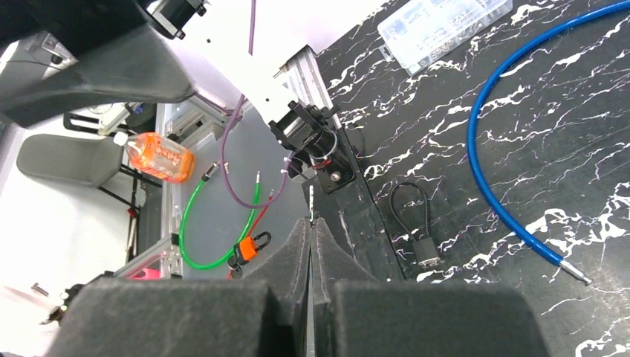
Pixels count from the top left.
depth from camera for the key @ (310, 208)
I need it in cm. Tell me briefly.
58.2 cm, roughly.
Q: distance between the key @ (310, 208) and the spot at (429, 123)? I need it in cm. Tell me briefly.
25.3 cm or so.
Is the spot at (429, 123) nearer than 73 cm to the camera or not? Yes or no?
yes
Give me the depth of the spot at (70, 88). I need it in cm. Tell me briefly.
Roughly 17.7 cm from the viewpoint.
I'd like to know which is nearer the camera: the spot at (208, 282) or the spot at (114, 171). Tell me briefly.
The spot at (208, 282), by the look of it.
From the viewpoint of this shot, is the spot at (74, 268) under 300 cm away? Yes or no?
yes
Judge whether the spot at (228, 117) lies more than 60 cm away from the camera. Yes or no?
yes
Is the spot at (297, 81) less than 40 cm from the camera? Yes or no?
no
